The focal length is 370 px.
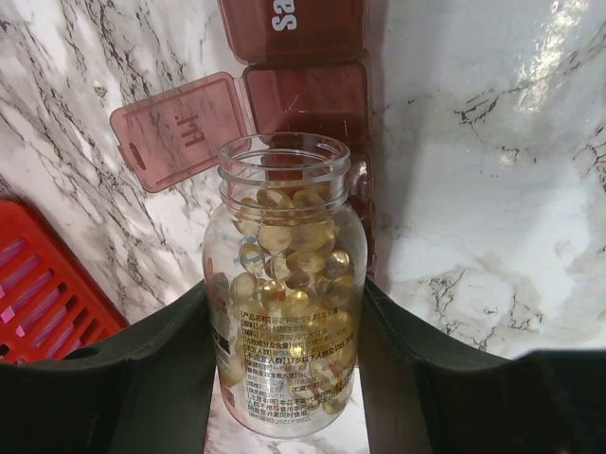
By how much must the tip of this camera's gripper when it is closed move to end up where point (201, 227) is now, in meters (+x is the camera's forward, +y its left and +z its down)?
(0.054, 0.051, -0.021)

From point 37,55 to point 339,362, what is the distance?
17.4 centimetres

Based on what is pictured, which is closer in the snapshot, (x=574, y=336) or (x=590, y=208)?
(x=590, y=208)

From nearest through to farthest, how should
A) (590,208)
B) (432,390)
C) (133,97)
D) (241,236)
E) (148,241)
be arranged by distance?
(432,390) → (241,236) → (590,208) → (133,97) → (148,241)

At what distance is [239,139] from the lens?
0.357ft

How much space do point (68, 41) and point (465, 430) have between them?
183 millimetres

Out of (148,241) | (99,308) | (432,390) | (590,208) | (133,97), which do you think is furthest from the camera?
(99,308)

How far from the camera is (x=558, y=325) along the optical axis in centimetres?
17.9

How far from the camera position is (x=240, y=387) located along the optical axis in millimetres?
115

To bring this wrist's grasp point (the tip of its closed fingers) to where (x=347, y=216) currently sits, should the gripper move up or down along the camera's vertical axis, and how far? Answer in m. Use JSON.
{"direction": "up", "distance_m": 0.023}

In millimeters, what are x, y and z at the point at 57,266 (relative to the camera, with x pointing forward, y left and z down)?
(248, 168, 24)

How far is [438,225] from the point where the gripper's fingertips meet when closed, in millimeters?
67

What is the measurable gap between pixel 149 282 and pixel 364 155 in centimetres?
19.3

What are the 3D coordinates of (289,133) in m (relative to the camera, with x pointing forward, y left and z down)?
(0.114, 0.005, -0.030)

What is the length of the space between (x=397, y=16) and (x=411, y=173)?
5.6 centimetres

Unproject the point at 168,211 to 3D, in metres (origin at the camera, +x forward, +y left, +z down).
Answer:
(0.202, 0.075, -0.011)

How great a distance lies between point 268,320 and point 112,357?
0.043m

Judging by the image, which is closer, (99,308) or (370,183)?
(370,183)

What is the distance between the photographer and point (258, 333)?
4.07 inches

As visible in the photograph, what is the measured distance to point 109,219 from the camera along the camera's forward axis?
0.732ft

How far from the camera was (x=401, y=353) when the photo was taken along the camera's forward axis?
0.229 ft

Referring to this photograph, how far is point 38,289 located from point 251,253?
21.4 centimetres

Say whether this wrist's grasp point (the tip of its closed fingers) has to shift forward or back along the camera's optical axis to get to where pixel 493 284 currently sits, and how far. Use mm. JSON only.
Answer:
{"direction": "forward", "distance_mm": 23}

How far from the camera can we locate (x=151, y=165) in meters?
0.110

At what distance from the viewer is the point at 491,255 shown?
0.528 ft

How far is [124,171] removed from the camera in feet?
0.623
